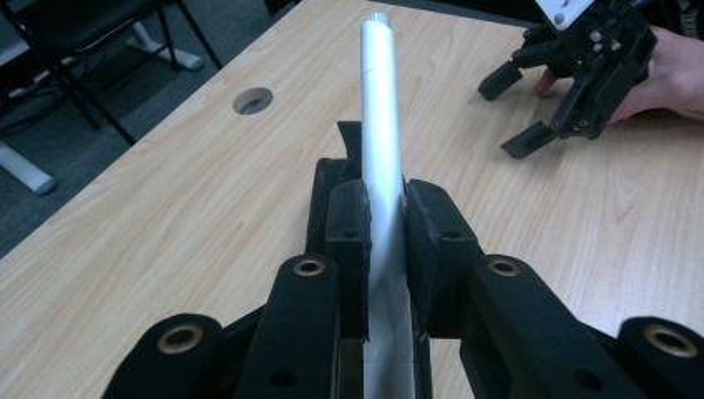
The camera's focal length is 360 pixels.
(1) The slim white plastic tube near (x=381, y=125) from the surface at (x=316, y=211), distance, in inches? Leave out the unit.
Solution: 5.1
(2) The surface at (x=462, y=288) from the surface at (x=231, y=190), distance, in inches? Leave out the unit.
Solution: 12.3
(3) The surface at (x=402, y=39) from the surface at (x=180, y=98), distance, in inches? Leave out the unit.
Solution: 49.9
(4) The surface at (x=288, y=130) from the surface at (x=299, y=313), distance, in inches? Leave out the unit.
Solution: 13.8
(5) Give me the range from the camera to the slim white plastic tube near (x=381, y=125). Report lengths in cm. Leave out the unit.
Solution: 12.5
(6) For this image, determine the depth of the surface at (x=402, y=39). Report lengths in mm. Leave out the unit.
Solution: 468
